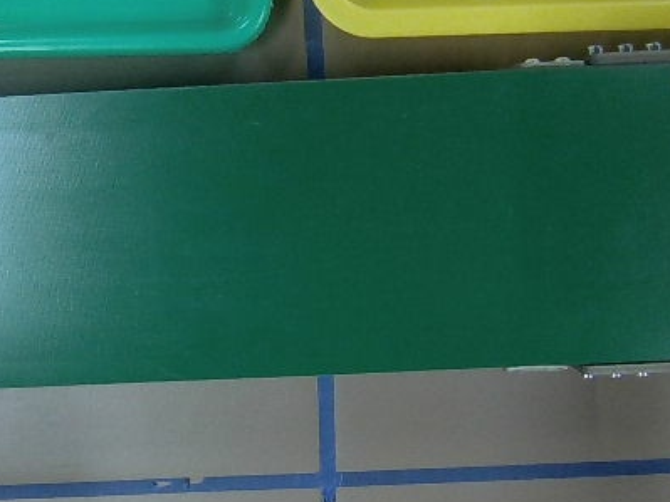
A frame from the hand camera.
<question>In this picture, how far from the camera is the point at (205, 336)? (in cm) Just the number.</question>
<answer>39.8</answer>
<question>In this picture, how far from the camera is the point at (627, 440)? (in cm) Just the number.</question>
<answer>49.5</answer>
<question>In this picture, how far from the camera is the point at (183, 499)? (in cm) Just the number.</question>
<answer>48.1</answer>
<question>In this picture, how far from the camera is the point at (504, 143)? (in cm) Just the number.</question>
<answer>39.8</answer>
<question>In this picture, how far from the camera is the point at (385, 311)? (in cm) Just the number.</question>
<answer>40.3</answer>
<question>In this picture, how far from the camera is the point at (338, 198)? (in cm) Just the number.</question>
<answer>39.6</answer>
